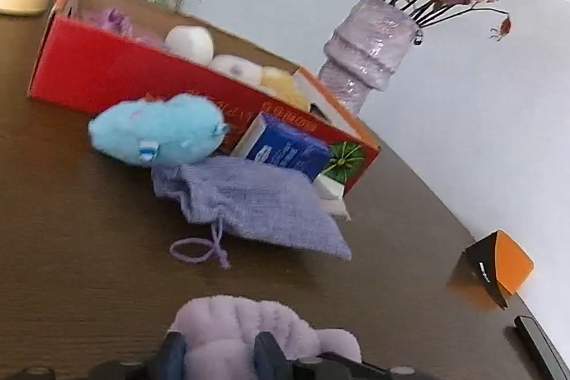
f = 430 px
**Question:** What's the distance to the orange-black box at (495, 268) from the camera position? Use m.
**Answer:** 0.525

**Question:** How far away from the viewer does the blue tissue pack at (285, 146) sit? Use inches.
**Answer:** 13.3

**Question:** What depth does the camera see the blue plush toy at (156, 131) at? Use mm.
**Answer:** 248

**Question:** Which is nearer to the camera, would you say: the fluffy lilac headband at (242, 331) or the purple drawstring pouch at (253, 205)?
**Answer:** fluffy lilac headband

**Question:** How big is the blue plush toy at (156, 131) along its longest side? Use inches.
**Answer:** 3.6

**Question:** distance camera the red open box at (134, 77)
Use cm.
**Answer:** 29.5

